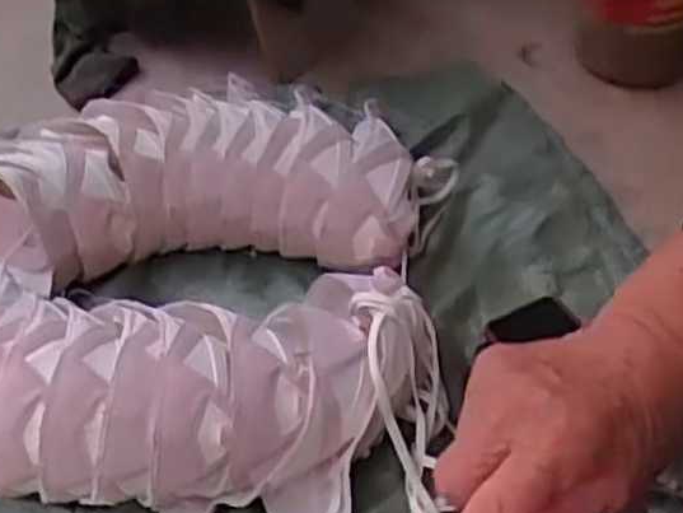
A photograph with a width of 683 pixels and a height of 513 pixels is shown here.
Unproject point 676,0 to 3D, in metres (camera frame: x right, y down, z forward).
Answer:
(0.395, -0.302, 1.146)

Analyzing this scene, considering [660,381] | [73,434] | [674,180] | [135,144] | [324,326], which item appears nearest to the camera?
[660,381]

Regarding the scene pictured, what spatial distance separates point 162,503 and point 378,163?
39.5 cm

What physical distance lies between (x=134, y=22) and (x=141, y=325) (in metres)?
0.582

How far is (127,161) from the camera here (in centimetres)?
94.4

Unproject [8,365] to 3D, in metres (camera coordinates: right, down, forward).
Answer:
(-0.263, 0.086, 0.758)

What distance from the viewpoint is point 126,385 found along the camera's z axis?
724 mm

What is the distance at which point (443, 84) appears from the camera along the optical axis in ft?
3.873

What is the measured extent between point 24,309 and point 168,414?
0.165 meters

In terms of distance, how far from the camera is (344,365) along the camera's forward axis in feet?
2.581

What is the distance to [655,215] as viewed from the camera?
3.417 ft

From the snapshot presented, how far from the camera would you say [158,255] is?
102.2 centimetres

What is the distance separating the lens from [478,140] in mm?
1128

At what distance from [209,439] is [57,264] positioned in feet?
1.013

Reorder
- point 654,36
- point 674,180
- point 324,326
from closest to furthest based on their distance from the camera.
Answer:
point 324,326 < point 674,180 < point 654,36

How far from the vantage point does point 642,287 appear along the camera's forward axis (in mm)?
378

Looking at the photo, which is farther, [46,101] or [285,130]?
[46,101]

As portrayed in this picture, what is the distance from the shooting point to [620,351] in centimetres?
36.3

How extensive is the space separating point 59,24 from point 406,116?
0.494 metres

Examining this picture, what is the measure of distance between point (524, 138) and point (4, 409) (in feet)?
2.193

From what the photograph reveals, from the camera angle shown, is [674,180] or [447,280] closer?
[447,280]

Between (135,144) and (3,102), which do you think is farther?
(3,102)

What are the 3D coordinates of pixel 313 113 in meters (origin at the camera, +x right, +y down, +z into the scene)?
(-0.029, -0.148, 1.005)
